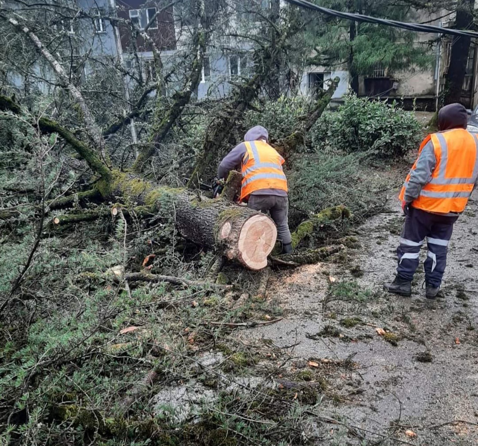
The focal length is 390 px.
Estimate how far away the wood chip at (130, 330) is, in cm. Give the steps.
Opposite edges: (119, 332), (139, 326)
Actual size ≈ 14.4 cm
Size in the image = √((139 - 119)² + (332 - 326)²) = 21 px
Distance = focal length · actual size / size in the image = 390 · 14.4 / 21 = 267.4 cm
